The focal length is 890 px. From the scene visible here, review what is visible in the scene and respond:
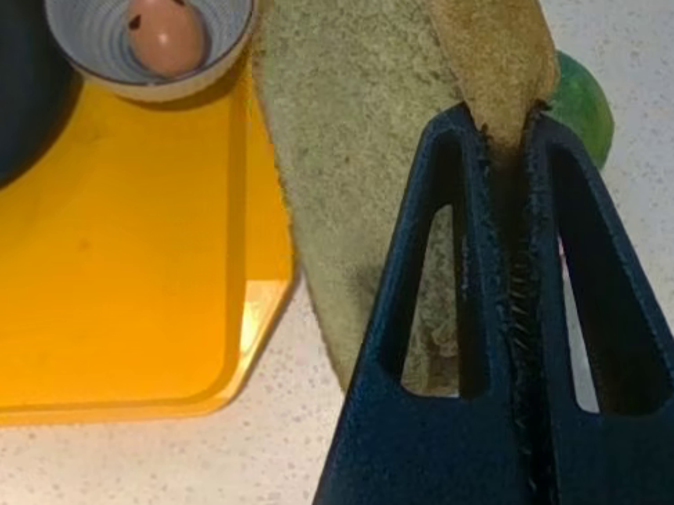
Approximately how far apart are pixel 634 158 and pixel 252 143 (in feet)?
0.777

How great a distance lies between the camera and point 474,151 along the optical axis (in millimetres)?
107

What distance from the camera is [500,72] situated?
0.115 meters

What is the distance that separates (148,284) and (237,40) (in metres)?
0.146

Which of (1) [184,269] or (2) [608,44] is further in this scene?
(2) [608,44]

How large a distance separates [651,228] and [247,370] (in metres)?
0.254

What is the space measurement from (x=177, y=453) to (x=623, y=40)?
376mm

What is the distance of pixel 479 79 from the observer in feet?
0.375

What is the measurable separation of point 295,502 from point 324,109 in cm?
35.4

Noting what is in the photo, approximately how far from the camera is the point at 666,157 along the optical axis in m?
0.544

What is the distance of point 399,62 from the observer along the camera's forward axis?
0.423ft

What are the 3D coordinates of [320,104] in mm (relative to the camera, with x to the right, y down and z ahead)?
(-3, -28, 165)

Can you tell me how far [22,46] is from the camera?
21.28 inches

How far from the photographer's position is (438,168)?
0.366 ft

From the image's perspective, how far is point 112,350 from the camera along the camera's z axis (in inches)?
19.84

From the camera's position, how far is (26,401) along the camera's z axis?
49.6cm

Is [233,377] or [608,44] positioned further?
[608,44]

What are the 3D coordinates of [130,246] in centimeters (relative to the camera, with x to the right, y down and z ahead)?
(-11.6, -0.4, 52.1)

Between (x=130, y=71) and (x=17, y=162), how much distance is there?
8.2 cm

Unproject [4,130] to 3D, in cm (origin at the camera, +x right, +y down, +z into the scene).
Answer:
(-19.0, -7.1, 52.7)

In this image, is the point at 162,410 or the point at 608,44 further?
the point at 608,44
